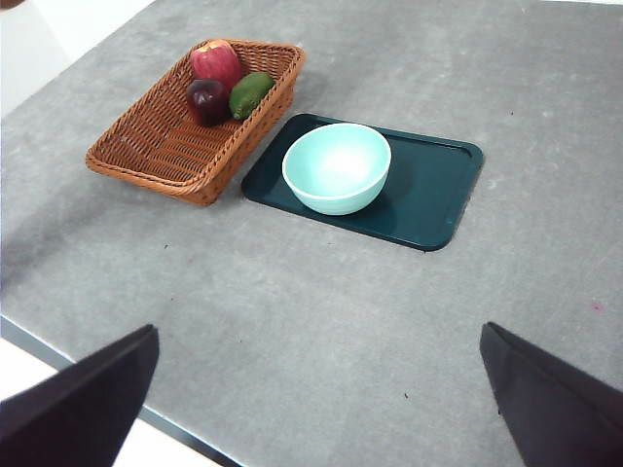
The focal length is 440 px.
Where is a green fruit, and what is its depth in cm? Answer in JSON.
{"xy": [250, 94], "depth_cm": 58.5}
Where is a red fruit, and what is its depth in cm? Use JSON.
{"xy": [216, 60], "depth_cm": 62.1}
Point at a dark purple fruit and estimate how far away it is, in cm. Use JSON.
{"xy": [205, 100], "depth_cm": 59.2}
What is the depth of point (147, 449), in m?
0.38
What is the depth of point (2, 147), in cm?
70.9
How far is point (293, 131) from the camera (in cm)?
60.5
